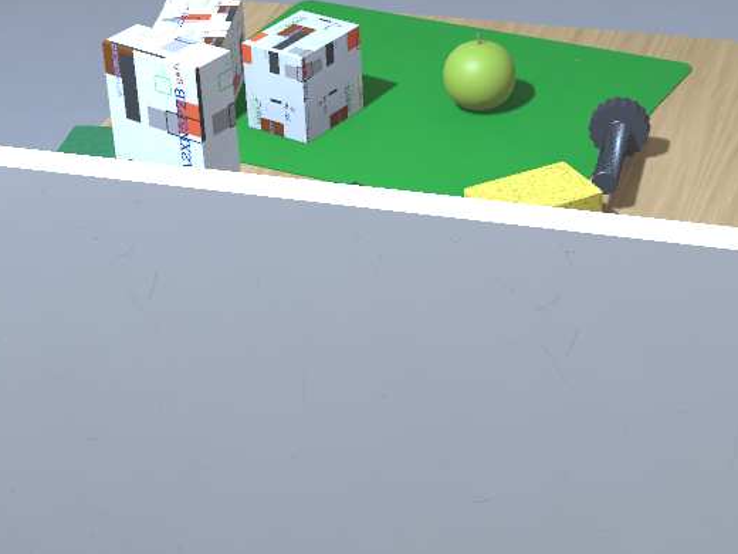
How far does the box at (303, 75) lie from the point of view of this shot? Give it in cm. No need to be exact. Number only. 165
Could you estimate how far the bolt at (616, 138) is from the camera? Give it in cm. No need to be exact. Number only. 159
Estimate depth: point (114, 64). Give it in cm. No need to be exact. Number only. 146
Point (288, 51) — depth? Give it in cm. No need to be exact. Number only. 165
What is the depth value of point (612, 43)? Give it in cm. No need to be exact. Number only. 183
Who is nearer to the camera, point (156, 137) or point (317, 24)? point (156, 137)
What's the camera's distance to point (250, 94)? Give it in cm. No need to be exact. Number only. 169
